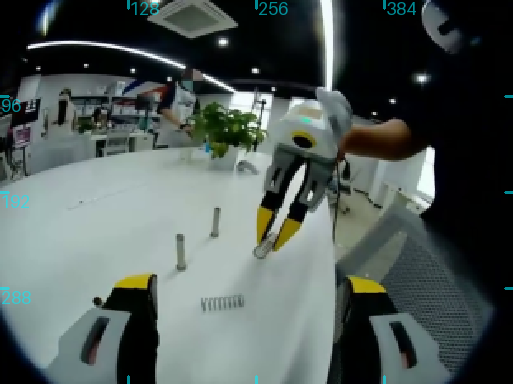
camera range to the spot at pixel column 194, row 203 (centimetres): 43
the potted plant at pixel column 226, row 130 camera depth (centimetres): 77
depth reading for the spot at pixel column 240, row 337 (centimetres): 14
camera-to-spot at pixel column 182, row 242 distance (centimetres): 20
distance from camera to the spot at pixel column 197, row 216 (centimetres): 37
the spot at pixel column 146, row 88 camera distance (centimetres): 384
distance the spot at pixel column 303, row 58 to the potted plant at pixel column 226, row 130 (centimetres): 342
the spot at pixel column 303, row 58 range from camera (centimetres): 276
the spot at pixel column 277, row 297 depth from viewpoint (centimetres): 20
